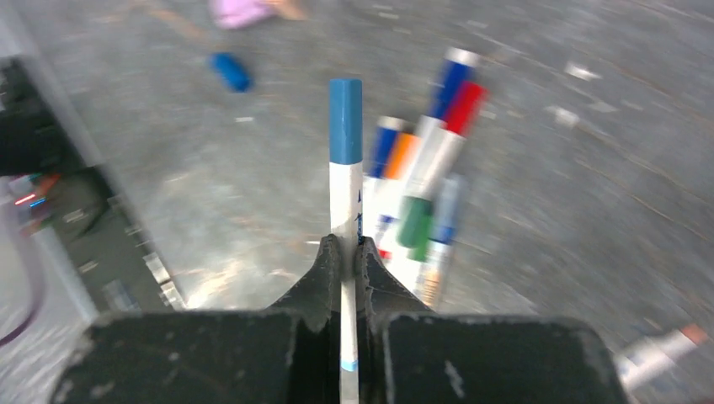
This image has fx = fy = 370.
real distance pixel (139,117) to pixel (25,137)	0.116 metres.
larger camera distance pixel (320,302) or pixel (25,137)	Pixel (25,137).
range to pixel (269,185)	0.283 metres.
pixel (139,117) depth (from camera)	0.329 metres.
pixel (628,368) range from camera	0.203 metres.
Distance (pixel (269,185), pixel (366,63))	0.116 metres.
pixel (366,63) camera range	0.242 metres.
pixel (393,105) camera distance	0.238 metres.
